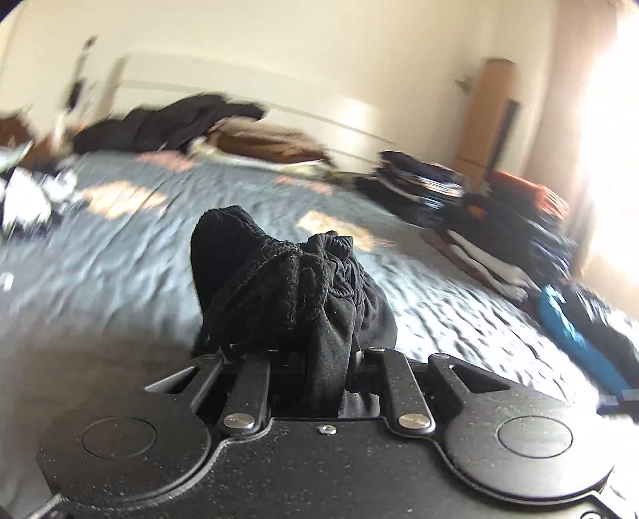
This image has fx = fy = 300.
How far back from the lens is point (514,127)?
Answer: ~153.7 cm
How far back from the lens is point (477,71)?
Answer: ~173.4 cm
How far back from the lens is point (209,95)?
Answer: ~111.1 cm
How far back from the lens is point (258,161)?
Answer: ~116.3 cm
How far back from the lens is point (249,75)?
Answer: ~131.2 cm
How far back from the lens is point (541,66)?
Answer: ~122.4 cm
